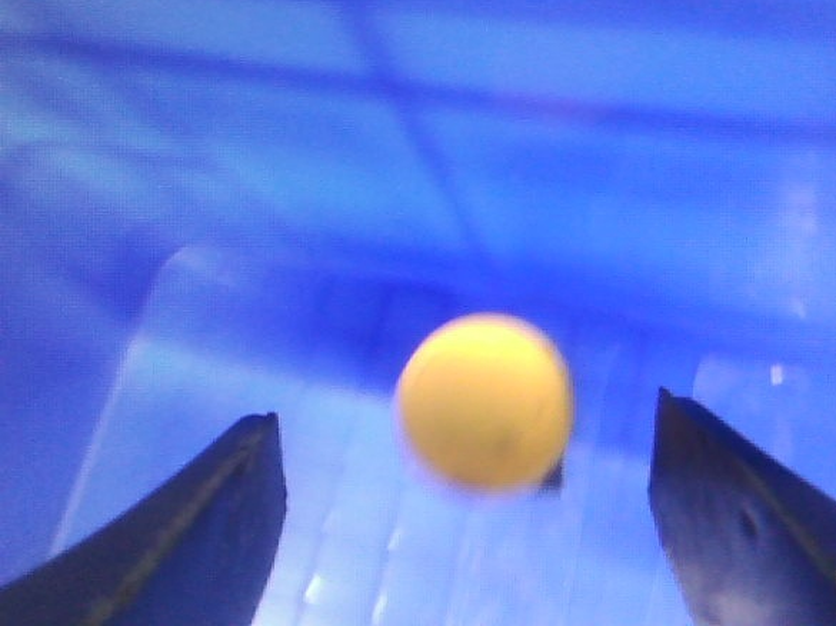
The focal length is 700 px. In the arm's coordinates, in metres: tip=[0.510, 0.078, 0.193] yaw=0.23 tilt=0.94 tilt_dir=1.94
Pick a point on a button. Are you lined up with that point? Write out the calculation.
Button: pixel (486, 400)
Spot straight below the gripper: (486, 489)
Gap right in the picture ≈ 0.001 m
Gap up in the picture ≈ 0.015 m
Picture right, in the arm's axes = (cos(yaw), sin(yaw)) = (cos(0.23), sin(0.23)) = (0.974, 0.228)
Picture up, in the arm's axes = (-sin(yaw), cos(yaw)) = (-0.228, 0.974)
Move = gap right × picture right + gap up × picture up = 0.001 × (0.974, 0.228) + 0.015 × (-0.228, 0.974) = (-0.002, 0.015) m
Target = tip + move = (0.510, 0.078) + (-0.002, 0.015) = (0.508, 0.093) m
Length of the move = √((-0.002)² + 0.015²) = 0.015 m
Lined up (within 0.02 m)? 0.015 < 0.02, so yes
